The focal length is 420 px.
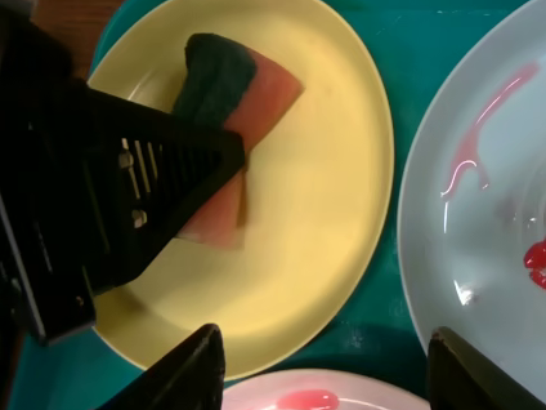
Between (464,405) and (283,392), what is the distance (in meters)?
0.118

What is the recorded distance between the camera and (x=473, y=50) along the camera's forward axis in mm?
146

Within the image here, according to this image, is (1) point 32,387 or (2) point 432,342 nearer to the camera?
(2) point 432,342

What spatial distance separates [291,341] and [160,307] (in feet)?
0.268

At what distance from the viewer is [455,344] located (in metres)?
0.078

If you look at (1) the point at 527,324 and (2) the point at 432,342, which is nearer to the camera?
(2) the point at 432,342

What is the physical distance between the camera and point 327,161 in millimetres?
188

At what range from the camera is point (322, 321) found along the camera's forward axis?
6.46 inches

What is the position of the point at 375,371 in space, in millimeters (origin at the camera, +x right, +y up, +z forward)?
(42, -68, 167)

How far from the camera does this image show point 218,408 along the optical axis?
9.5cm

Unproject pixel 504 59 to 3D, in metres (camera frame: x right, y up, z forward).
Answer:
(0.088, 0.055, 0.149)

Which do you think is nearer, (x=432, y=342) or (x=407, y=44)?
(x=432, y=342)

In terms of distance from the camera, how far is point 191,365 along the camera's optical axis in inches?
3.03

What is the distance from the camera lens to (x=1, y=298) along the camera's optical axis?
13.7 centimetres

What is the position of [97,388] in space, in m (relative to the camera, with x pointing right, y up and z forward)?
(-0.093, -0.098, 0.238)

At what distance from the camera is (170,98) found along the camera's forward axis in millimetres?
237

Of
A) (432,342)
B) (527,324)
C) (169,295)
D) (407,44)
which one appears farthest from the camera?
(169,295)

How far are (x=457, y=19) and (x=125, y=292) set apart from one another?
209 mm

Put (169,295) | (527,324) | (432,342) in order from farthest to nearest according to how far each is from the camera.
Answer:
(169,295) > (527,324) > (432,342)

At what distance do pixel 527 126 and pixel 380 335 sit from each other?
10.1 centimetres

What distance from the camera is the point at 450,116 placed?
15.3cm

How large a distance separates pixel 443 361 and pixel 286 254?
11.5cm

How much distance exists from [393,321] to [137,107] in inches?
5.03
